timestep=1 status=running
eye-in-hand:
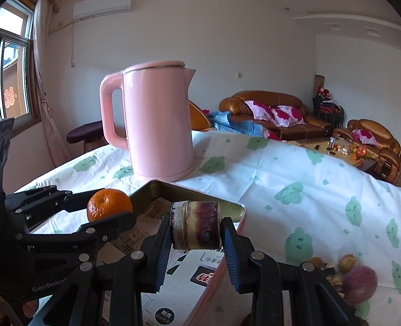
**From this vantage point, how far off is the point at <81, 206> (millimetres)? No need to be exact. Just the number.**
142

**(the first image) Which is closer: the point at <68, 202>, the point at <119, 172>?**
point at <68, 202>

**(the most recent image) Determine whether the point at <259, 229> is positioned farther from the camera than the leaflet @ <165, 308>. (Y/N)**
Y

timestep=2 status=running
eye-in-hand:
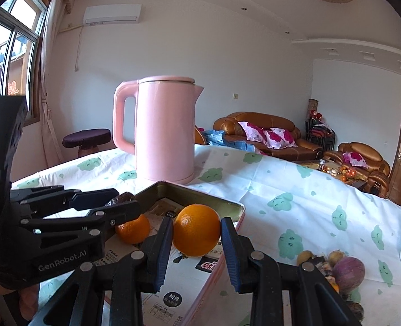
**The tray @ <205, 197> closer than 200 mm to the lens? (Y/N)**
N

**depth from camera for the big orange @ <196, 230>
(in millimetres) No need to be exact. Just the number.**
110

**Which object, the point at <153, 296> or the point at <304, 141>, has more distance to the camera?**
point at <304, 141>

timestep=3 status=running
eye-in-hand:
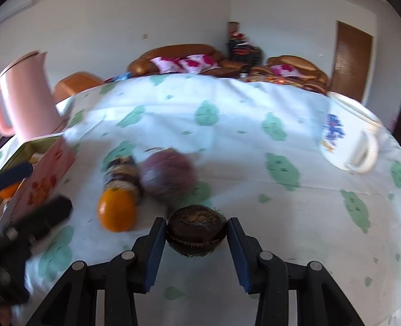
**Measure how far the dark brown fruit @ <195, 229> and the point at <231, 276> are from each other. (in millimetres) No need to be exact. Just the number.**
50

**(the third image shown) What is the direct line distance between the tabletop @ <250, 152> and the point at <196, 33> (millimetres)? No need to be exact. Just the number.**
3726

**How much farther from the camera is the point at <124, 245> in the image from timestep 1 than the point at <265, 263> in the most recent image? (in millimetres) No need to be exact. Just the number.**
126

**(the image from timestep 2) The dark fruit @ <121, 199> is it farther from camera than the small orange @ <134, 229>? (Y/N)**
N

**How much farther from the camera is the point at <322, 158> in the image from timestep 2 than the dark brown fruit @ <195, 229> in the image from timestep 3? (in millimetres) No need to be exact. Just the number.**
2731

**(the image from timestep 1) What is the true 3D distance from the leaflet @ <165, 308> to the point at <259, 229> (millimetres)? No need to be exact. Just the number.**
160

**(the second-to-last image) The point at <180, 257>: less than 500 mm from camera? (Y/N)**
Y

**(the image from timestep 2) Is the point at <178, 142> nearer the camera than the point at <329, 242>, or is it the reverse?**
point at <329, 242>

